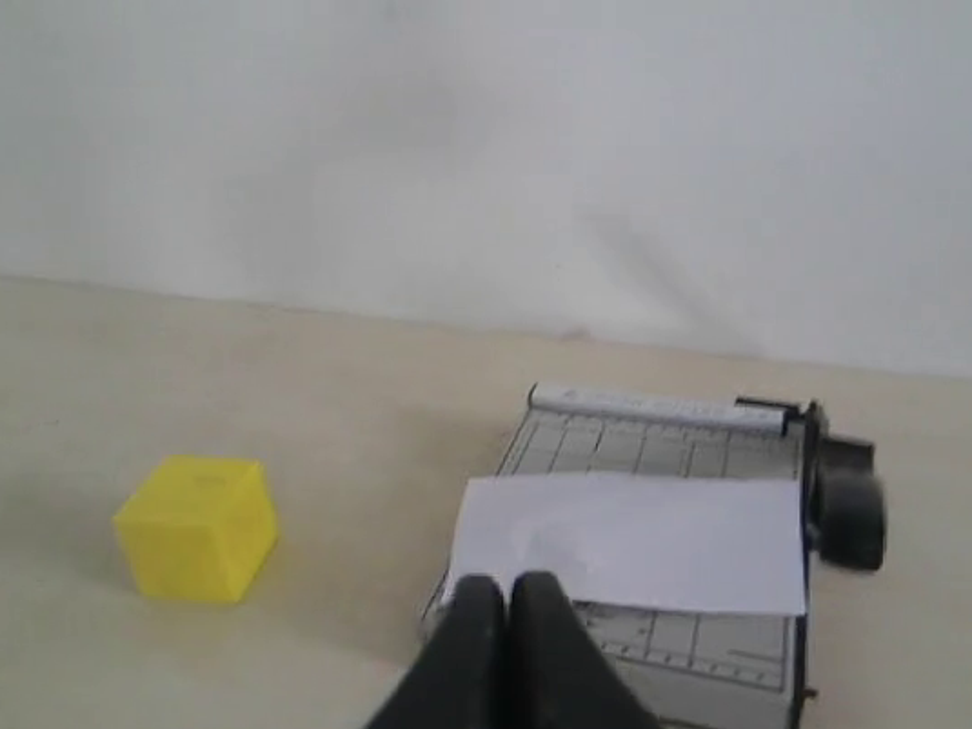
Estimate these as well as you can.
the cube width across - 9.2 cm
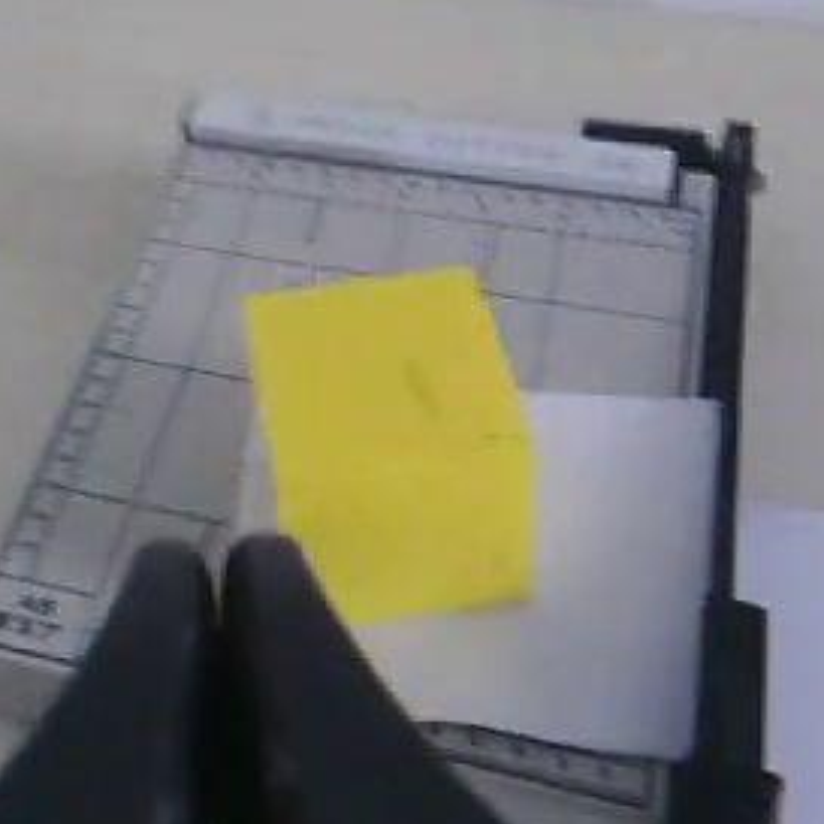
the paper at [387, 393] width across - 5.8 cm
